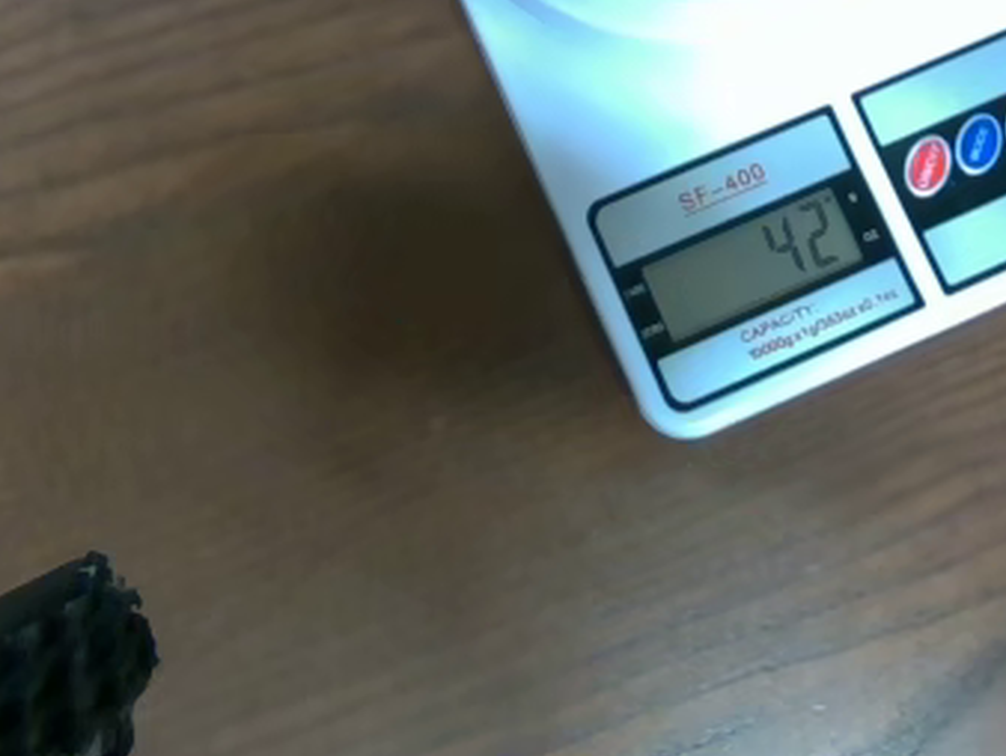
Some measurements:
the grey display seen at (x=787, y=248)–the scale seen at (x=846, y=144) distance (m): 0.03
the grey display max extent (m): 0.05
camera range to the scale (m): 0.24
the grey display grip opening (m): 0.02
